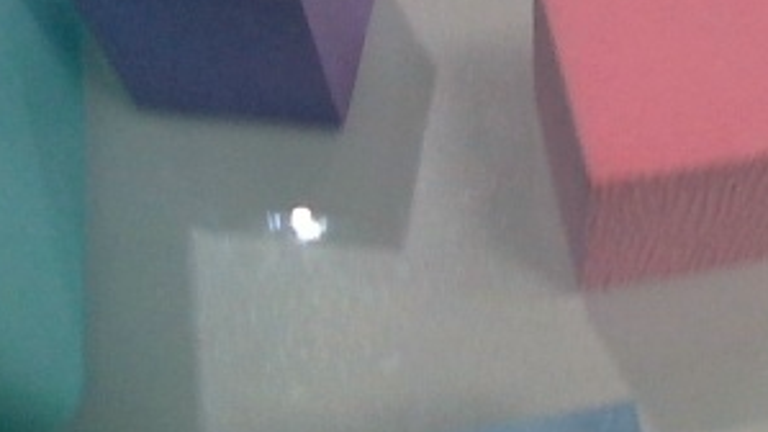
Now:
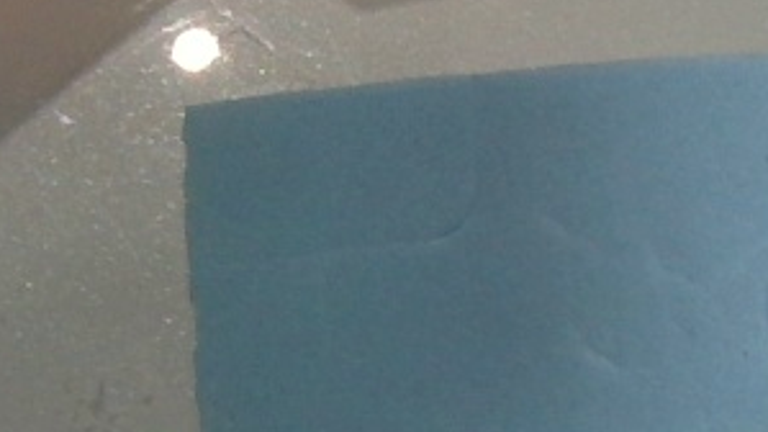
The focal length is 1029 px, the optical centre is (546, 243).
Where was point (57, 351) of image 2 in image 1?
out of view
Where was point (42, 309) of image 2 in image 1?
out of view
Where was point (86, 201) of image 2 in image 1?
out of view
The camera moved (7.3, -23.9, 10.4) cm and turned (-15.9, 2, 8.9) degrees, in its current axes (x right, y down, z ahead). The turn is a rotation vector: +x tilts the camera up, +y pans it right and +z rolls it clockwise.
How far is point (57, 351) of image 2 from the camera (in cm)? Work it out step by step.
Same point in image 1: out of view, so can't triangulate
Depth ≈ 19.0 cm
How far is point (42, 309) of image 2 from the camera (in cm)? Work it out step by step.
Same point in image 1: out of view, so can't triangulate
Depth ≈ 19.1 cm
